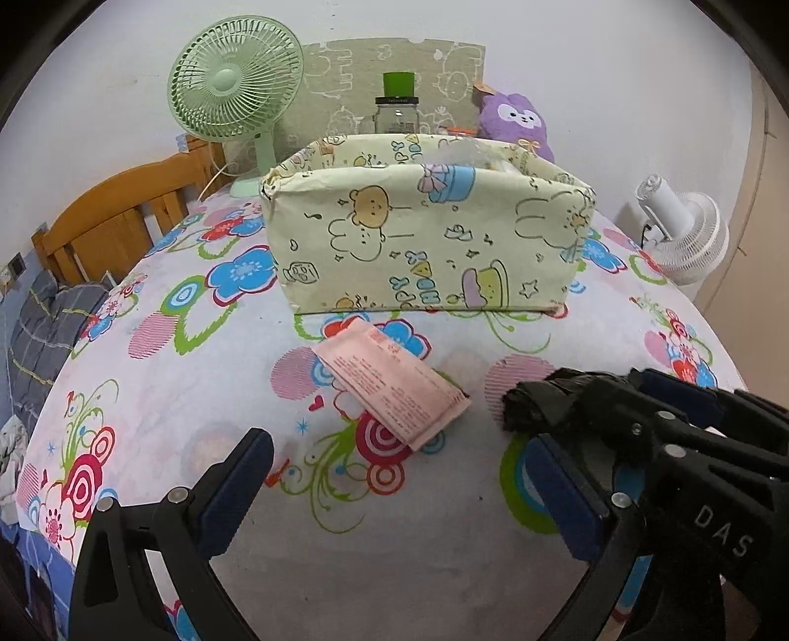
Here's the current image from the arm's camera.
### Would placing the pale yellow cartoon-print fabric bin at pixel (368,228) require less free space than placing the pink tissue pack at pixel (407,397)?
No

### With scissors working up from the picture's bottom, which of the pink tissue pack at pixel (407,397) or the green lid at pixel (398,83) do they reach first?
The pink tissue pack

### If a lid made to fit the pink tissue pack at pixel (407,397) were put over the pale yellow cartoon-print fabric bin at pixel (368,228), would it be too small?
Yes

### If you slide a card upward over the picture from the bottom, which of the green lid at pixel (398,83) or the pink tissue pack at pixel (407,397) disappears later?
The green lid

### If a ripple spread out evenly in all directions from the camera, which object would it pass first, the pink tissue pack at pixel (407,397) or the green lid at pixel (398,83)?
The pink tissue pack

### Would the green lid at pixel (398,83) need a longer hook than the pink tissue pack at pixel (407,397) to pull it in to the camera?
Yes

